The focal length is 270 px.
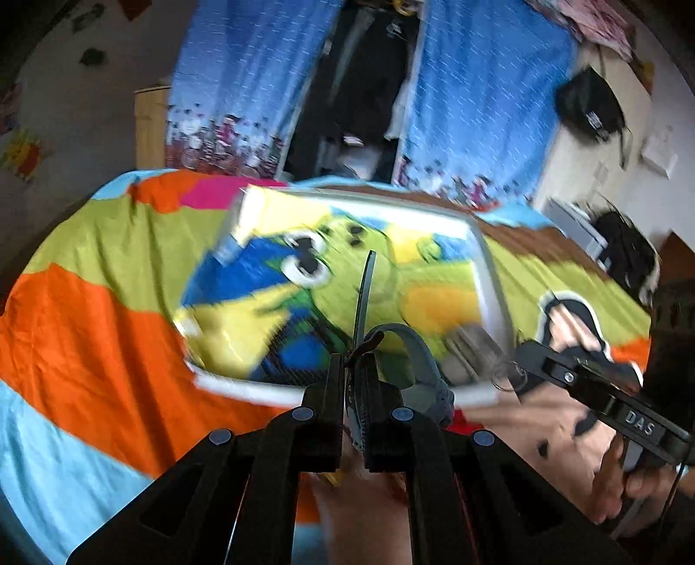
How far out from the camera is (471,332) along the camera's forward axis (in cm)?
24.9

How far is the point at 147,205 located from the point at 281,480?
0.502 metres

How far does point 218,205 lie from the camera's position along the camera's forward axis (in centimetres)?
39.1

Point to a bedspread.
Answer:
[78, 313]

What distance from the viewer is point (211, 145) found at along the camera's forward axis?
34.32 inches

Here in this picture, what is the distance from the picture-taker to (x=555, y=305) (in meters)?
0.369

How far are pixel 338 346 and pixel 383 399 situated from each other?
184mm

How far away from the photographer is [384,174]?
1161 millimetres

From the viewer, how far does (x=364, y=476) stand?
211 millimetres

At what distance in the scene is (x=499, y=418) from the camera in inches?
10.15

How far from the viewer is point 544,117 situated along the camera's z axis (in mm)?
676

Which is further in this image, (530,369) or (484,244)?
(484,244)

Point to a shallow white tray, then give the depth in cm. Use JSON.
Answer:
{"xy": [489, 270], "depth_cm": 33.1}

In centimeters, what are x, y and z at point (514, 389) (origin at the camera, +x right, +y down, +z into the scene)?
(22.8, 13.3, 30.1)

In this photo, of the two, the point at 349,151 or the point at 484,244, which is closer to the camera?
the point at 484,244

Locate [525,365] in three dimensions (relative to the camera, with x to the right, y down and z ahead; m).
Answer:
(0.105, 0.044, 0.130)

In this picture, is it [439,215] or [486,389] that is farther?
[439,215]

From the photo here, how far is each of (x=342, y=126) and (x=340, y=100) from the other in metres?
0.113

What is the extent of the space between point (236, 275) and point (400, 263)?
20.3cm

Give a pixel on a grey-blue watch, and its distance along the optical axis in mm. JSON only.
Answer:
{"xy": [424, 374], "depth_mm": 132}
